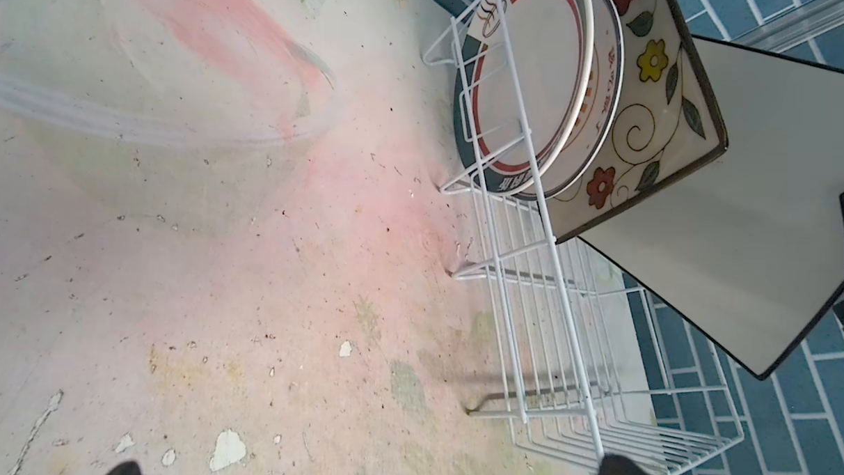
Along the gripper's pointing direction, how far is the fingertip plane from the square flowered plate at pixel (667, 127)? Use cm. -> 29.5 cm
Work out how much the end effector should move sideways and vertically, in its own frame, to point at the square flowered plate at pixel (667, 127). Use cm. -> right by 23.7 cm, then down by 3.3 cm
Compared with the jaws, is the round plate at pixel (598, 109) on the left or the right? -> right
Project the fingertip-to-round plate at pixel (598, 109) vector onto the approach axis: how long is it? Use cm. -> 29.3 cm
